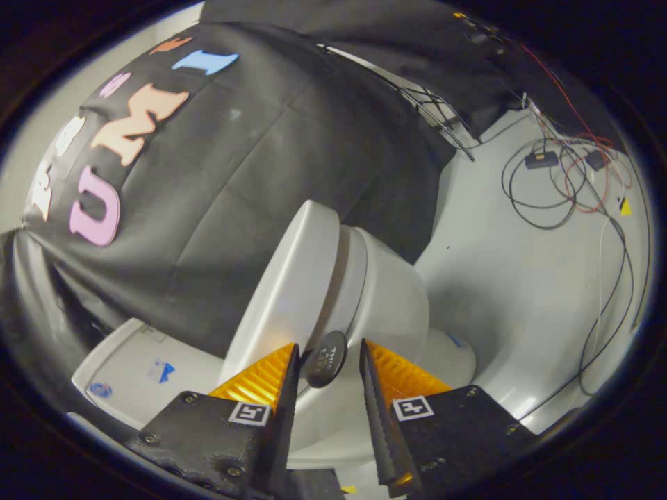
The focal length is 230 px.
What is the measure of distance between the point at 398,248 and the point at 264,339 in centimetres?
65.3

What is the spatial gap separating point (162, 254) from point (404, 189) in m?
0.856

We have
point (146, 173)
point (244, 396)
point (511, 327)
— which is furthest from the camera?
point (146, 173)

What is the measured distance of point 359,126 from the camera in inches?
25.29

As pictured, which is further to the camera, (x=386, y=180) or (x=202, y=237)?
(x=386, y=180)

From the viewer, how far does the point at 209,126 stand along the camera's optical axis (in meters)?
0.555

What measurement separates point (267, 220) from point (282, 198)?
8.7cm

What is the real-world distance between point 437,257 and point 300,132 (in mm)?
622

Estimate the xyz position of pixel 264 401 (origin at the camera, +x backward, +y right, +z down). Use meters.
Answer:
(-0.072, -0.029, 0.072)

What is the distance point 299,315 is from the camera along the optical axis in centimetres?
13.8

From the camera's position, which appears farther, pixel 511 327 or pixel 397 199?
pixel 397 199

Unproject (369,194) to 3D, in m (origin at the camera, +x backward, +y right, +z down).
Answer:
(-0.692, 0.113, -0.202)

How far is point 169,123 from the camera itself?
1.670 ft

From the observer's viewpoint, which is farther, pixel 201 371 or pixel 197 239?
pixel 197 239

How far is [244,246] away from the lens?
655 millimetres

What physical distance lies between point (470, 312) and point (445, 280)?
0.156 meters

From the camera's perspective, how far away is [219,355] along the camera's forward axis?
715 millimetres

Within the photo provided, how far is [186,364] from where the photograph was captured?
35.1cm

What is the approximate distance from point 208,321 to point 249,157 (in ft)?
2.110

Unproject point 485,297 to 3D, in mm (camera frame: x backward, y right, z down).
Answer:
(-447, 364, 126)

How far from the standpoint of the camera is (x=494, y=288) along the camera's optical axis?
0.439m

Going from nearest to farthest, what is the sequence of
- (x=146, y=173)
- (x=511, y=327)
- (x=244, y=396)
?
1. (x=244, y=396)
2. (x=511, y=327)
3. (x=146, y=173)

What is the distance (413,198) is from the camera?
733 mm
